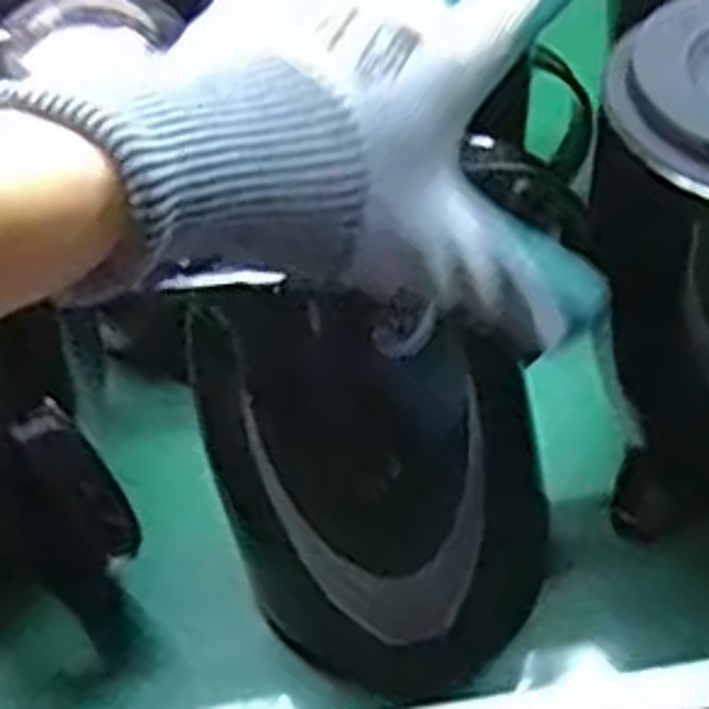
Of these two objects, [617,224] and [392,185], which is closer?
[392,185]

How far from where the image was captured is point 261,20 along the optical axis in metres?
0.387

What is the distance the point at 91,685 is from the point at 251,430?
142mm

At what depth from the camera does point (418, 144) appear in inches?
13.71

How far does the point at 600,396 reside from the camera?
0.597 meters

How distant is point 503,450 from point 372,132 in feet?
0.771

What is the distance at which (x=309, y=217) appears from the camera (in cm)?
33.2

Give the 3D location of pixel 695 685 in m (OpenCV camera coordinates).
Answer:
(0.134, 0.130, 0.536)

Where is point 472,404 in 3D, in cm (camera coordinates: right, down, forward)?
(4.5, 1.9, 52.3)

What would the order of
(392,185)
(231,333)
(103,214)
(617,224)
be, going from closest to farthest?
(103,214), (392,185), (231,333), (617,224)

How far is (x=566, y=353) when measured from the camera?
593mm

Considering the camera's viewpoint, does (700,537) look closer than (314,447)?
No

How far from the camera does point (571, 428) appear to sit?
596 mm

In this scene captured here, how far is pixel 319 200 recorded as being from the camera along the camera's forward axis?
330 mm

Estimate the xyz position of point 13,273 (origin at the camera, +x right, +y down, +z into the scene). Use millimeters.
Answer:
(-73, -18, 297)

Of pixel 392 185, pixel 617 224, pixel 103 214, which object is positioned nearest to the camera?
pixel 103 214

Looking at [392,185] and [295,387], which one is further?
[295,387]

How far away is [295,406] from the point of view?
1.638 ft

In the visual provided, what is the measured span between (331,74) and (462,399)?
0.202 metres

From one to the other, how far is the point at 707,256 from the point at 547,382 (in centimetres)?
12.4

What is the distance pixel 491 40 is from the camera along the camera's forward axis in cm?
37.8

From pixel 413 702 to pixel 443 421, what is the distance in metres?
0.112

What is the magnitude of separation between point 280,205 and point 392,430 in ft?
0.670
